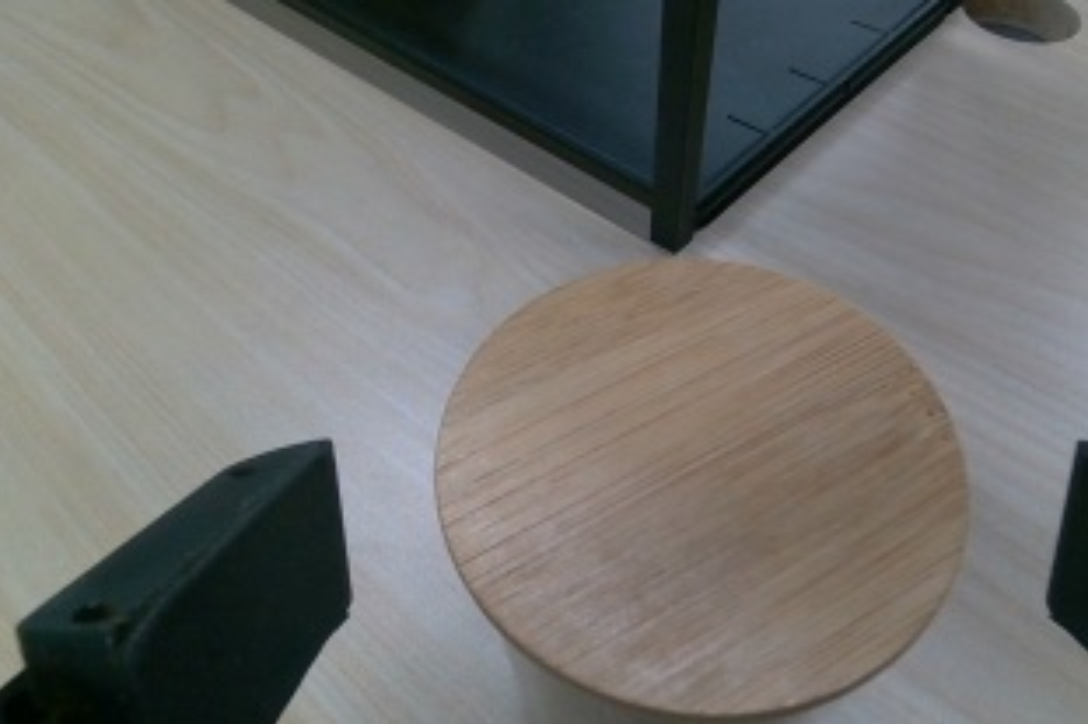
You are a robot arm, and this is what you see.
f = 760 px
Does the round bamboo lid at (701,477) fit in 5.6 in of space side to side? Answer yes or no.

yes

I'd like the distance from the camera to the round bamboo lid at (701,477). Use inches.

3.7 in

